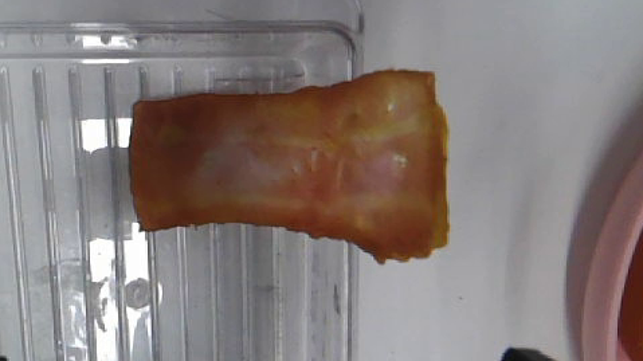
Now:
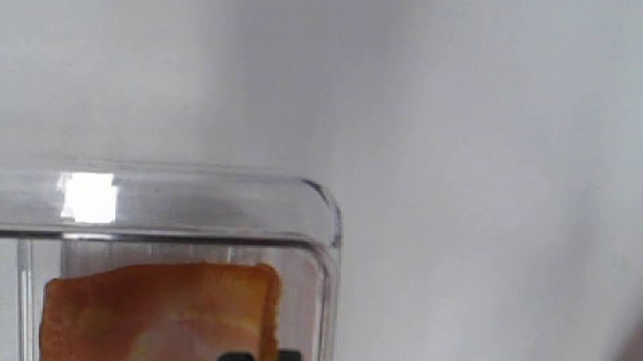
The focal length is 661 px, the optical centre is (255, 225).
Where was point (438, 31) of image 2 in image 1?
out of view
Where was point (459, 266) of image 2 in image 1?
[463, 88]
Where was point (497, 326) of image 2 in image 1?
[497, 139]
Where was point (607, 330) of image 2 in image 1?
[591, 139]
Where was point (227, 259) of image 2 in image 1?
[271, 90]
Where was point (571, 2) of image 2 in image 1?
out of view
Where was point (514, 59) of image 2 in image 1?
out of view
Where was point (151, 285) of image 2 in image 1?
[212, 108]
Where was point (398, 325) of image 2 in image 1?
hidden
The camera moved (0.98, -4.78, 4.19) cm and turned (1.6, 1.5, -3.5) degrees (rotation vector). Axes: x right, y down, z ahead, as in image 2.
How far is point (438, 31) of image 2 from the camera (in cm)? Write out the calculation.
In image 1: out of view, so can't triangulate
Depth by eye ≈ 17.5 cm
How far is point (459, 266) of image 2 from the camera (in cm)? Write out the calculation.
In image 1: (463, 88)
Lens distortion: small
With the camera's turn undone = (463, 88) rotated by (-1.6, -1.5, 3.5) degrees = (450, 120)
Shift in y = 120 - 266 = -146 px
Pixels from centre = 120 - 225 = -105 px
Depth = (focal length × move down - pixels from centre × move ahead) / shift = (661 × (-4.78) - (-105) × 4.19) / (-146) = (-3159.58 - (-439.95)) / (-146) = -2719.63 / (-146) = 18.6 cm
